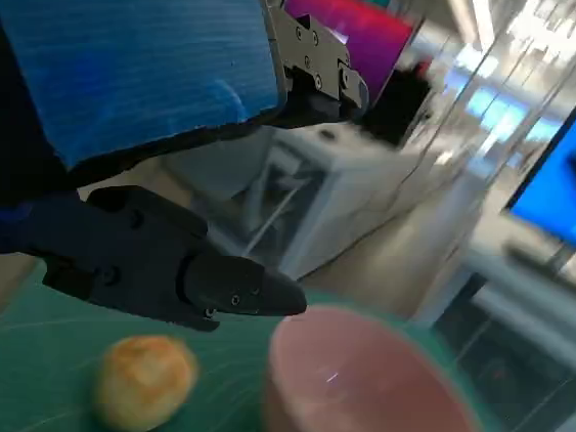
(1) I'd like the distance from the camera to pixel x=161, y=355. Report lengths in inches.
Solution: Around 12.3 in.
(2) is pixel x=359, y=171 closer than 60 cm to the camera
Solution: no
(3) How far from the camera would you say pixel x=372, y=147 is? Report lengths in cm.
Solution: Maybe 163.8 cm.
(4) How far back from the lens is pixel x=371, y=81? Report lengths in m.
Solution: 1.495 m or so.
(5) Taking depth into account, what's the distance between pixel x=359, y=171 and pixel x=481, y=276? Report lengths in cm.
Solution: Straight line: 57.0 cm.
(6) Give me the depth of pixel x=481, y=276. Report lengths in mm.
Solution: About 1116 mm from the camera.
